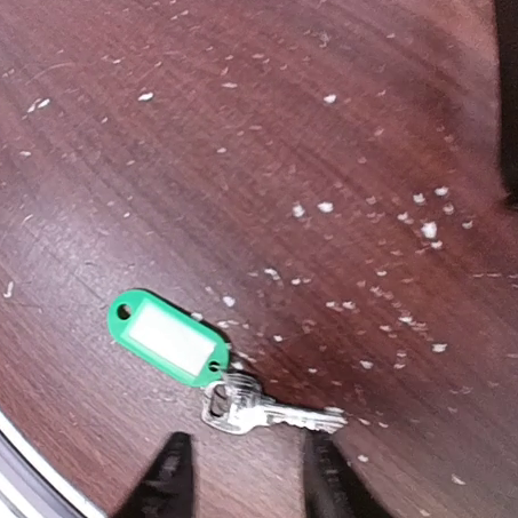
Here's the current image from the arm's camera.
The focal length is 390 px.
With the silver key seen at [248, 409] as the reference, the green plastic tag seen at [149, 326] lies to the left in the picture.
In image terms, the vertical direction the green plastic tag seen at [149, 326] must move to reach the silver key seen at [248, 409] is down.
